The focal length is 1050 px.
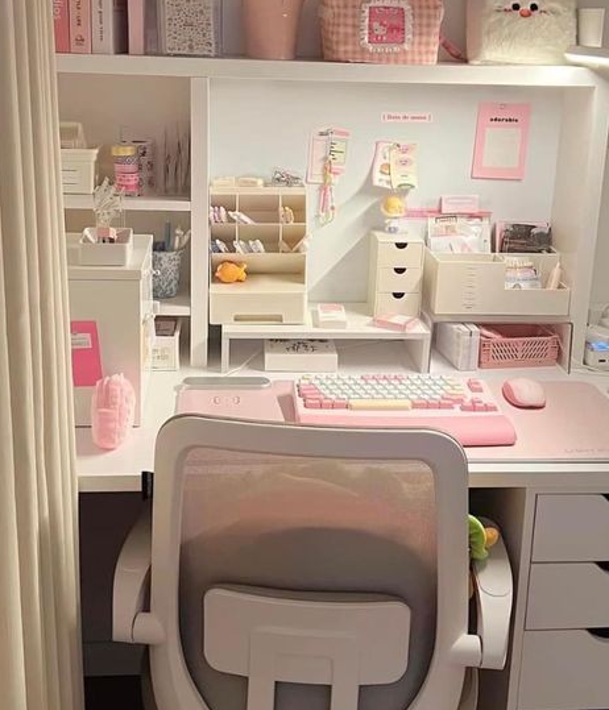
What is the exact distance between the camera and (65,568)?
5.23 ft

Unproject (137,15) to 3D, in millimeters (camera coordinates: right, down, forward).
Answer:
(-333, -679, 2090)

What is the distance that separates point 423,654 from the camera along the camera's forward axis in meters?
1.62

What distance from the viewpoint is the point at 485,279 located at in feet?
7.51

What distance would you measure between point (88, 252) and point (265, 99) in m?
0.64

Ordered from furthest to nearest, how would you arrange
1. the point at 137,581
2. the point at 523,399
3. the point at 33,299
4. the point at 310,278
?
the point at 310,278 → the point at 523,399 → the point at 137,581 → the point at 33,299

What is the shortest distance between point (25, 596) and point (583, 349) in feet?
4.64

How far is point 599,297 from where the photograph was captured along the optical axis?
2538 mm

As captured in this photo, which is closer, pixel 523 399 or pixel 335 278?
pixel 523 399

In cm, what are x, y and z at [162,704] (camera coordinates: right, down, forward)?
(-22, 54, 165)

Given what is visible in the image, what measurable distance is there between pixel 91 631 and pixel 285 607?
113 cm

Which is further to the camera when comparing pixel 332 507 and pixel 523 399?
pixel 523 399

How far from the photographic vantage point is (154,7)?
219 centimetres

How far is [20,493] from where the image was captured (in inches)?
51.9

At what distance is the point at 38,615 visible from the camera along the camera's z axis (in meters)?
1.41

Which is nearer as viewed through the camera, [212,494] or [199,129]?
[212,494]

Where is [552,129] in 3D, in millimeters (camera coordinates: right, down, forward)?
(569, -516, 2395)

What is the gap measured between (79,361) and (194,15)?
0.74 m

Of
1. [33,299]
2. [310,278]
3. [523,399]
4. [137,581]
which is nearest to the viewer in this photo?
[33,299]

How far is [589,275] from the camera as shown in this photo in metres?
2.31

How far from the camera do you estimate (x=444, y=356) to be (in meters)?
2.39

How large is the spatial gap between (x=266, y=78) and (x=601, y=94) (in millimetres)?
698

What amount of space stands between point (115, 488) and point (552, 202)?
1.26 m
